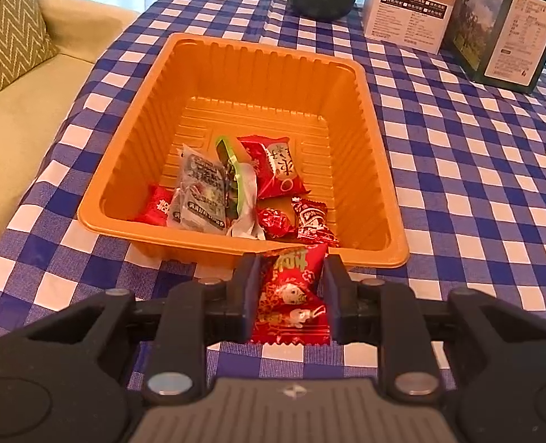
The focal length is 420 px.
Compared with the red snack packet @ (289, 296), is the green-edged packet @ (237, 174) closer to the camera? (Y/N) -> N
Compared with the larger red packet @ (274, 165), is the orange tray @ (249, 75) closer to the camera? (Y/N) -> N
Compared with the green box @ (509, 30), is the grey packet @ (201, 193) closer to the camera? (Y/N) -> Y
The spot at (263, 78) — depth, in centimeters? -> 43.9 cm
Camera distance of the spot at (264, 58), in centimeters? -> 42.7 cm
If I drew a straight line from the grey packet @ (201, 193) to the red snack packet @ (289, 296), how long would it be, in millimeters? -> 194 mm
